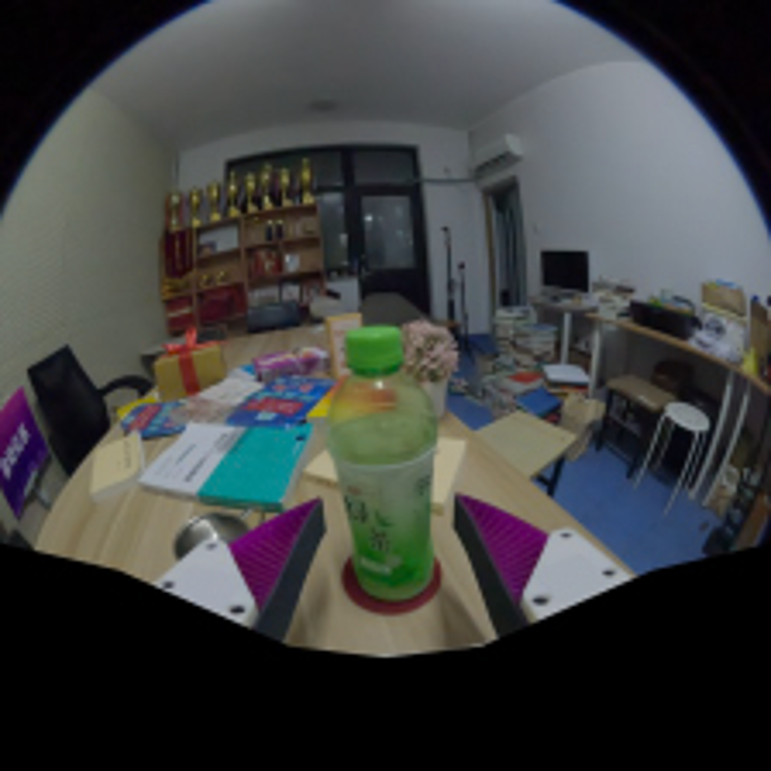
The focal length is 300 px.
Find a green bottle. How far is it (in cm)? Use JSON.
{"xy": [380, 421], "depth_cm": 14.0}
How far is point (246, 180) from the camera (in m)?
2.533
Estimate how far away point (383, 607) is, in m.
0.200
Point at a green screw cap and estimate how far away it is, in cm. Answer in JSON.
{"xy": [366, 349], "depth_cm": 14.0}
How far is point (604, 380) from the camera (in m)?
2.044
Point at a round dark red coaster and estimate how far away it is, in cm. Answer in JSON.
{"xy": [349, 579], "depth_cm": 22.8}
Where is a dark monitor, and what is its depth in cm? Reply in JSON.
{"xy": [566, 270], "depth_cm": 215.3}
